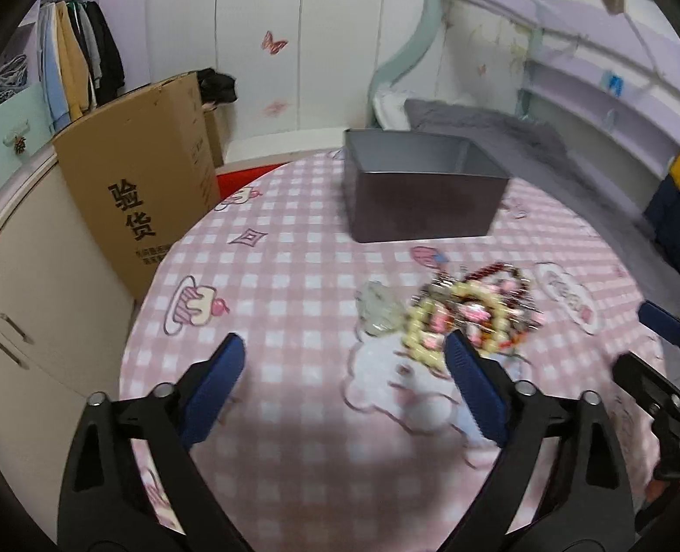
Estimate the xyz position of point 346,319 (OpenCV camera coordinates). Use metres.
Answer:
(0.004, 0.029, 0.178)

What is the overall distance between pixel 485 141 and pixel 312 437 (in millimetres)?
1243

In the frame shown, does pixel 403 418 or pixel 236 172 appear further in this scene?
pixel 236 172

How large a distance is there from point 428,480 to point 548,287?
0.199m

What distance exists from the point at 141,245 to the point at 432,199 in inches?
35.40

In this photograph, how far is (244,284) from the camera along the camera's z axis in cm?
19.4

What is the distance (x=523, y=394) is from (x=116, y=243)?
102.9 cm

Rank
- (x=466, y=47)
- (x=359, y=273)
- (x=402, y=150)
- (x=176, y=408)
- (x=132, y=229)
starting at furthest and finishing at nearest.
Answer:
1. (x=466, y=47)
2. (x=132, y=229)
3. (x=402, y=150)
4. (x=359, y=273)
5. (x=176, y=408)

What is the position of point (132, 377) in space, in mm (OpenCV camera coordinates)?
(-143, 73, 135)

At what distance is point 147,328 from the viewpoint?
0.162 metres

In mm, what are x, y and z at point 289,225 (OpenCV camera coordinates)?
(-46, -46, 240)

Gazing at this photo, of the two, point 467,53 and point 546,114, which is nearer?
point 467,53

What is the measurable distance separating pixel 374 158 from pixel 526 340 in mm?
225

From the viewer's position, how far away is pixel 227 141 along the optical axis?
3.505 ft

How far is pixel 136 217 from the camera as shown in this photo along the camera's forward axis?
63.9 centimetres

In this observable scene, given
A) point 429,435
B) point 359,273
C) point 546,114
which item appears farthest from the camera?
point 546,114

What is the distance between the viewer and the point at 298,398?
0.467ft

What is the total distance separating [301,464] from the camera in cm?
11.6

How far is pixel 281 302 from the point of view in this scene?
0.185 metres

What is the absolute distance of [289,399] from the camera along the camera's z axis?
0.141 m

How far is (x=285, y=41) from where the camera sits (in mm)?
872

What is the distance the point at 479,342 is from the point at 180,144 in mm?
745

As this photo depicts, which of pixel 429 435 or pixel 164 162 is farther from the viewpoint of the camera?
pixel 164 162
